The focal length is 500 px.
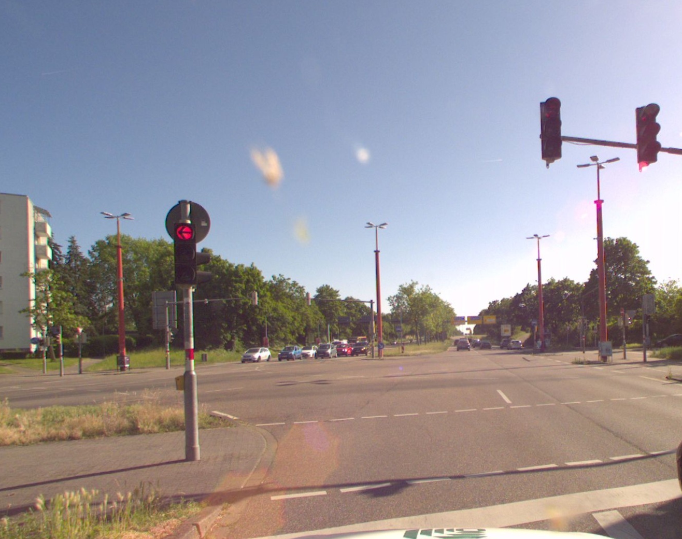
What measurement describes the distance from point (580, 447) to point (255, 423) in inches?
255

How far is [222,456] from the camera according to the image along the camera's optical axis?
23.7ft

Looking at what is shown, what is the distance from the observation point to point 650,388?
42.8 ft

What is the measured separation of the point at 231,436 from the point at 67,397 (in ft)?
41.1

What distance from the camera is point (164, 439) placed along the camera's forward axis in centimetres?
893

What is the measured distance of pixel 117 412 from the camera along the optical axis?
1019 cm

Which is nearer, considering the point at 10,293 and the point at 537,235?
the point at 537,235

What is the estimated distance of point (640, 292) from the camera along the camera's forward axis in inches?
2211

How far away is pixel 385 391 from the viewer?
1535cm

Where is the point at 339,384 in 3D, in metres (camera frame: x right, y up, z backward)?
(0.06, -4.16, -18.36)

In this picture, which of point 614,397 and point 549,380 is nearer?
point 614,397

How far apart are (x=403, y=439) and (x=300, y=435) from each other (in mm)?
1925

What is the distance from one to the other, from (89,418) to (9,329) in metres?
62.4

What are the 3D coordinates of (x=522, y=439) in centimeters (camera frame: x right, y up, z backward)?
(275, -253, -700)

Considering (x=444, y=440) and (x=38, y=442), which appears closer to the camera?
(x=444, y=440)

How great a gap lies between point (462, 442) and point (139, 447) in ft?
16.7

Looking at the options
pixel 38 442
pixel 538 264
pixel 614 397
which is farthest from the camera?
pixel 538 264

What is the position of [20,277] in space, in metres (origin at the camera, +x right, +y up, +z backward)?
(-34.87, -1.47, -65.19)

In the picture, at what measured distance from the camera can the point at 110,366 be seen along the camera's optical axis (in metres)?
52.9

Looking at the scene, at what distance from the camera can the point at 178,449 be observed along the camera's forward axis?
7916 mm

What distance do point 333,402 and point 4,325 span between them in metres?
62.5

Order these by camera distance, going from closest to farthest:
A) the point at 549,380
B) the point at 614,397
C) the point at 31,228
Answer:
the point at 614,397 < the point at 549,380 < the point at 31,228

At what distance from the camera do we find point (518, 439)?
7.15 meters
